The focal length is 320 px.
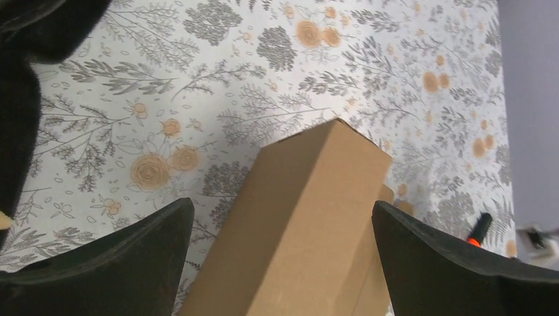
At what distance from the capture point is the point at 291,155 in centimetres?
28.8

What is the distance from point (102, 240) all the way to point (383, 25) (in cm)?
54.5

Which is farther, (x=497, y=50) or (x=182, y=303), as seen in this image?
(x=497, y=50)

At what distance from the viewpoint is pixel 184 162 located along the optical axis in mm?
369

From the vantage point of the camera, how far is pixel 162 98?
363 millimetres

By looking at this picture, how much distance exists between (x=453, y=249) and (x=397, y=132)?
46.9 centimetres

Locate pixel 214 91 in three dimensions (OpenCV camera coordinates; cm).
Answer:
(-7.9, -8.2, 39.0)

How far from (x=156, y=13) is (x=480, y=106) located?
62.1 centimetres

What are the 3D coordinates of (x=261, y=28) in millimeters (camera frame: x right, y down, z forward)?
(-24, -172, 424)

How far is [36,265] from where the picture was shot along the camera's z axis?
78 millimetres

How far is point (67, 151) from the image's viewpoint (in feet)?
1.048

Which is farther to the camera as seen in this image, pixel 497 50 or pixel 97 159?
pixel 497 50

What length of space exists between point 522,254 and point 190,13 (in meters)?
0.800

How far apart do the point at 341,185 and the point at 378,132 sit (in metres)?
0.298

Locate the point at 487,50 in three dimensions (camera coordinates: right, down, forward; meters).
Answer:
(0.444, -0.230, 0.657)

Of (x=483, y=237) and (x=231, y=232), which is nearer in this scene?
(x=231, y=232)

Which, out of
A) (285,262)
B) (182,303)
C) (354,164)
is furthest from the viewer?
(182,303)

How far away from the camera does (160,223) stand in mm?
111

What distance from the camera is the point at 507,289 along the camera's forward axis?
57 millimetres

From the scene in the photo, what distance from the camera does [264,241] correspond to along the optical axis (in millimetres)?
240

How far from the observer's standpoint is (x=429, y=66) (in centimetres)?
57.1

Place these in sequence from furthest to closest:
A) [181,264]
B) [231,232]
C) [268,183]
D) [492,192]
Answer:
[492,192] → [231,232] → [268,183] → [181,264]

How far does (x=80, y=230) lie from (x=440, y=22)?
667 millimetres
